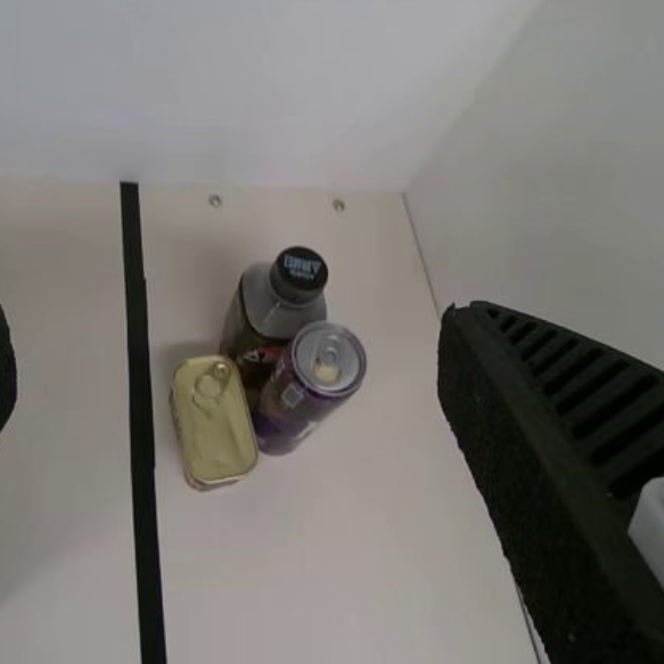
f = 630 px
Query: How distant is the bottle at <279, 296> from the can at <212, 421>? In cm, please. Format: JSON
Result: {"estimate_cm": 12.2}
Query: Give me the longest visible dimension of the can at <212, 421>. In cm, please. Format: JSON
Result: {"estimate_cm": 10.3}
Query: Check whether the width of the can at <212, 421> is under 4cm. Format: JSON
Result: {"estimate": false}
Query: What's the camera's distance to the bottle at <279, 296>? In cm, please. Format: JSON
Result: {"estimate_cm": 45.0}
